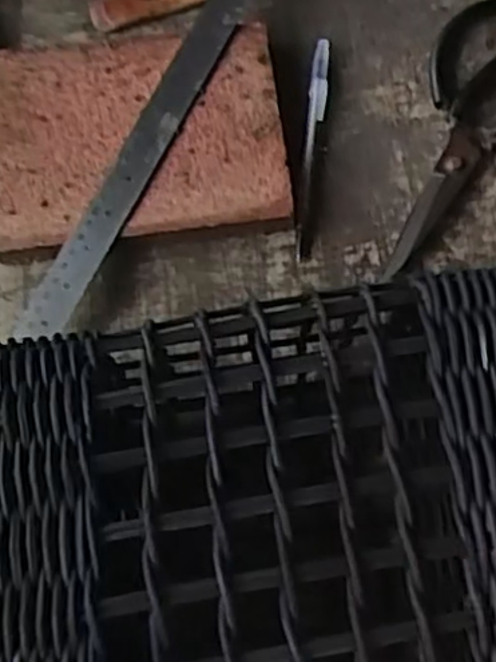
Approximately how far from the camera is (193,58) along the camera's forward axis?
52.1 cm

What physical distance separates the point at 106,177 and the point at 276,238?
0.360 ft

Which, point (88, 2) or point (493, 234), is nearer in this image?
point (493, 234)

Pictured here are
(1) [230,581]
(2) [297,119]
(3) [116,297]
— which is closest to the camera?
(1) [230,581]

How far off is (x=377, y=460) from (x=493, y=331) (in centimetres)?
7.9

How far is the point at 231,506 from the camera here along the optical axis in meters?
0.329

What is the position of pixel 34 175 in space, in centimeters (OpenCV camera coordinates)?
(-13.0, -9.4, 50.0)

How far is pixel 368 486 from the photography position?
0.333 metres

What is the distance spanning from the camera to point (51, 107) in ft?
1.693

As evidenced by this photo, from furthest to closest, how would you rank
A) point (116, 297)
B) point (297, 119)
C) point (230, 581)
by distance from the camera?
1. point (297, 119)
2. point (116, 297)
3. point (230, 581)

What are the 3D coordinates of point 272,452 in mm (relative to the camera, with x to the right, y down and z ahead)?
(10, 51, 336)

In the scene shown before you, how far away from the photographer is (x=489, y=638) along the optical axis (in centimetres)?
31.7

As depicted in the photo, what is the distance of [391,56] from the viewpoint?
1.804ft

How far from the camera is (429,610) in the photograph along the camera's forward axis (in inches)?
12.57

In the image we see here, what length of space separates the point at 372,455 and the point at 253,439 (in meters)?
0.050

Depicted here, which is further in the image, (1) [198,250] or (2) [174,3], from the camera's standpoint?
(2) [174,3]

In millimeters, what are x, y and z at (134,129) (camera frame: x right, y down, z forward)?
(-70, -124, 507)

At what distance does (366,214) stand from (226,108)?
110 mm

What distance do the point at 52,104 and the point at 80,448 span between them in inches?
10.53

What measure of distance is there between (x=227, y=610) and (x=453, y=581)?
0.091 meters

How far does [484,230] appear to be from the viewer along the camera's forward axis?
505 millimetres

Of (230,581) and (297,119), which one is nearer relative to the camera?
(230,581)

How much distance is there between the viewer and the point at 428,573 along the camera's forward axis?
1.060 ft
